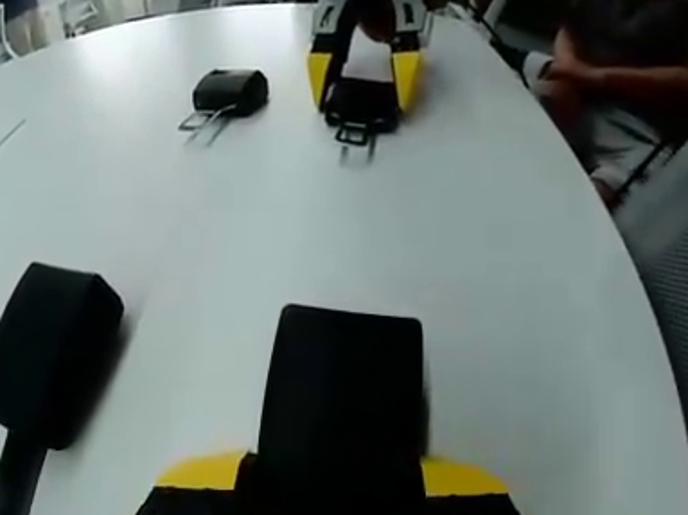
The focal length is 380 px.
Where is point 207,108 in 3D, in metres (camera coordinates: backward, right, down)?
(-0.260, -0.102, -0.114)

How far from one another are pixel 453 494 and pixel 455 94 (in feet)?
1.063

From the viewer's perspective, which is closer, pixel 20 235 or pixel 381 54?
pixel 20 235

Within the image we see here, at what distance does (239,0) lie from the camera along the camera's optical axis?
1851mm

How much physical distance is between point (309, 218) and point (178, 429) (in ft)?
0.394

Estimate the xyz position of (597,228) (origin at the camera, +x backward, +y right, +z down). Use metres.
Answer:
(-0.209, 0.166, -0.021)

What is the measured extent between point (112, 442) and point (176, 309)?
0.212 feet

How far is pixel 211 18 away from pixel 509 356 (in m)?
0.635

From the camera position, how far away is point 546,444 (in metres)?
0.123

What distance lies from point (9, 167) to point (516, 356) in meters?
0.395

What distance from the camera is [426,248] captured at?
18.6 cm

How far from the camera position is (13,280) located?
0.510ft

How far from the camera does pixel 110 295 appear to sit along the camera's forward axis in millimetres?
138

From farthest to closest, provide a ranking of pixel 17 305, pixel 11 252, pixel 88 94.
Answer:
pixel 88 94 → pixel 11 252 → pixel 17 305

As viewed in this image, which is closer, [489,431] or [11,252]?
[489,431]

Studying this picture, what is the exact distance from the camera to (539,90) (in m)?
0.731

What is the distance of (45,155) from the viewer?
0.240 m

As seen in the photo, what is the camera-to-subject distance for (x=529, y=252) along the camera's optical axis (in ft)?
0.623

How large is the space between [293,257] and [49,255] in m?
0.144

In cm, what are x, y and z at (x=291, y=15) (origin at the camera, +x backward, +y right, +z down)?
(-50.3, -7.6, -37.9)

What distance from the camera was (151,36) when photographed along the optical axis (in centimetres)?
45.8

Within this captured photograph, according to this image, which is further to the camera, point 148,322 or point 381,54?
point 381,54

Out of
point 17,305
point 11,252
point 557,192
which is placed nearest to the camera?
point 17,305
